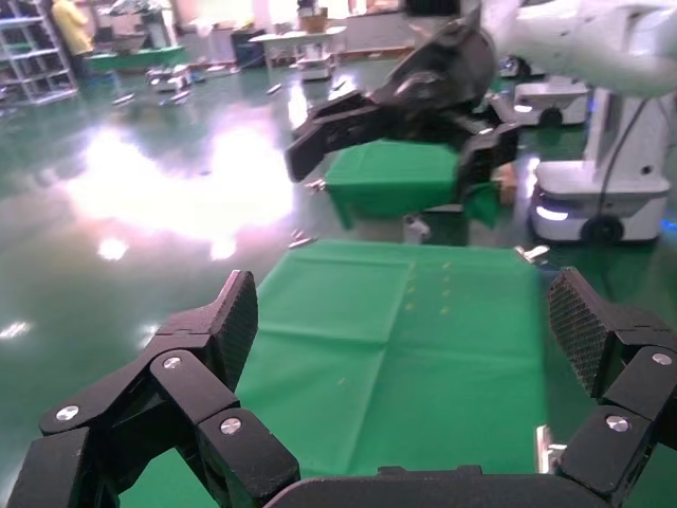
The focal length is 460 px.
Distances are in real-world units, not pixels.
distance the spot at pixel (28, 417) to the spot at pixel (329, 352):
1.3 meters
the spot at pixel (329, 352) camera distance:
0.8 meters
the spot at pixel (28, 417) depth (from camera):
1.6 meters
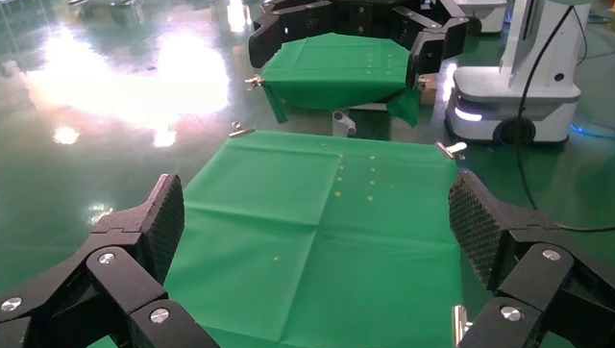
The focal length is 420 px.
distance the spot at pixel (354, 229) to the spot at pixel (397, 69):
0.9 meters
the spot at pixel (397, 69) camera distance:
1.5 meters
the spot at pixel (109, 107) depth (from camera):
2.7 meters
